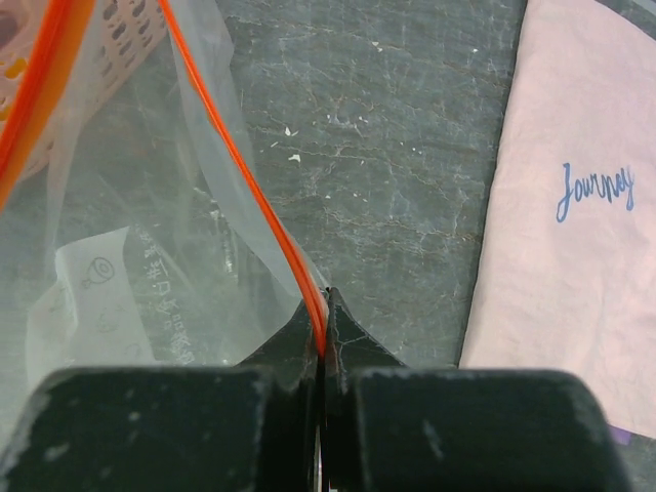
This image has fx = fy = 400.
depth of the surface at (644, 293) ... 424mm.
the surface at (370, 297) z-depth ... 374mm.
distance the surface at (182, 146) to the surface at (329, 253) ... 162mm.
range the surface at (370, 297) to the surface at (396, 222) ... 76mm.
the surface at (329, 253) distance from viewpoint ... 368mm.
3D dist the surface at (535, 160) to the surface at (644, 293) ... 196mm.
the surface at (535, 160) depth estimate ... 386mm.
